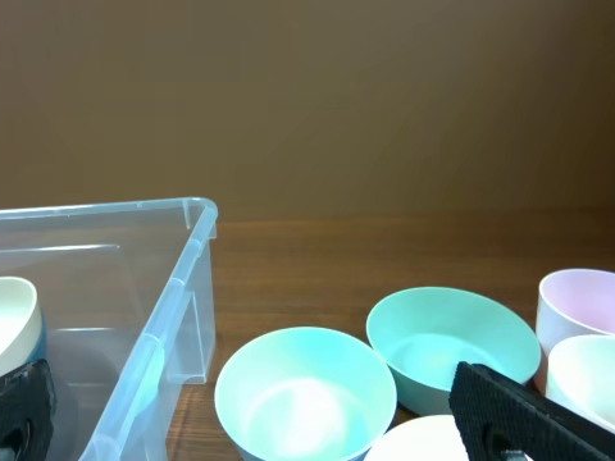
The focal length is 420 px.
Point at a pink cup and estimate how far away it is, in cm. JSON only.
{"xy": [593, 301], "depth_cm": 30.6}
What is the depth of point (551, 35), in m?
0.501
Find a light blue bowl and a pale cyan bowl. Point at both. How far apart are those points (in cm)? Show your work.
Light blue bowl: at (306, 388), depth ≈ 32.6 cm
Pale cyan bowl: at (440, 327), depth ≈ 36.5 cm
Offset across the image ≈ 12.8 cm
Depth offset = 36.5 - 32.6 = 3.9 cm
Total distance = sqrt(offset across the image^2 + depth offset^2) = sqrt(12.8^2 + 3.9^2) = 13.4 cm
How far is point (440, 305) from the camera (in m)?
0.360
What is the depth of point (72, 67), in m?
0.562
